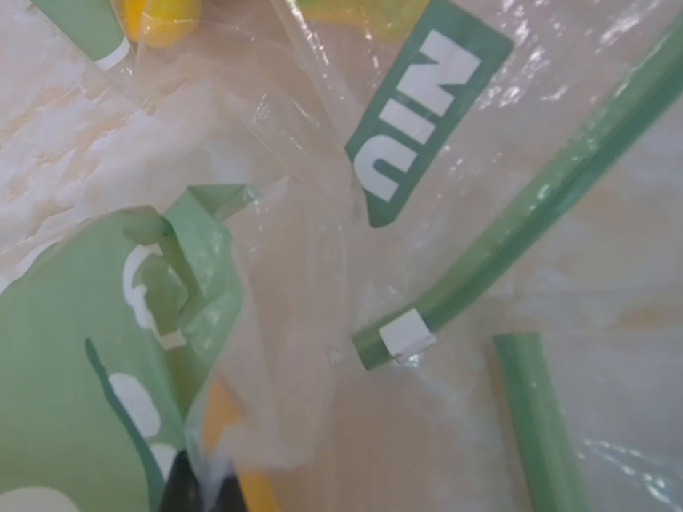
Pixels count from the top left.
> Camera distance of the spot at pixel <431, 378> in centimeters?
about 18.1 centimeters
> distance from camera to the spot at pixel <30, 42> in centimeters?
about 23.2 centimeters
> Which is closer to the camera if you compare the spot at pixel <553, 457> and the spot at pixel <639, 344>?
the spot at pixel <553, 457>
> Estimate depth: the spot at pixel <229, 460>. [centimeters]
about 8.9 centimeters
